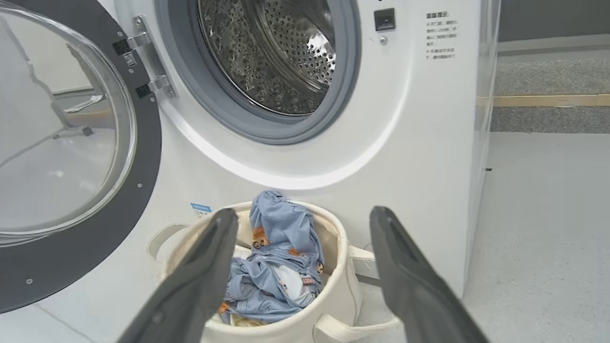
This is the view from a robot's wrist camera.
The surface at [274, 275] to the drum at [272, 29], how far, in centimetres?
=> The distance is about 58 cm.
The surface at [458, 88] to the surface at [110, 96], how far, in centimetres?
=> The distance is about 48 cm.
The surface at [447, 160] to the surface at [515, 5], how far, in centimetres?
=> The distance is about 93 cm.
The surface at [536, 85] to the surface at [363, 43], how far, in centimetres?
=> The distance is about 80 cm.
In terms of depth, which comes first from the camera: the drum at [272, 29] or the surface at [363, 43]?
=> It's the surface at [363, 43].
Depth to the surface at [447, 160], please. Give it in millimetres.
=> I'd estimate 419 mm.
